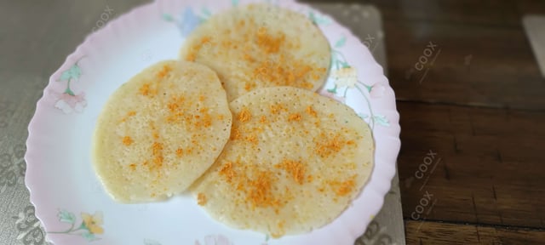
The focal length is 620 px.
[INFO] the round pancake near (287, 163) width (real): 123 mm.
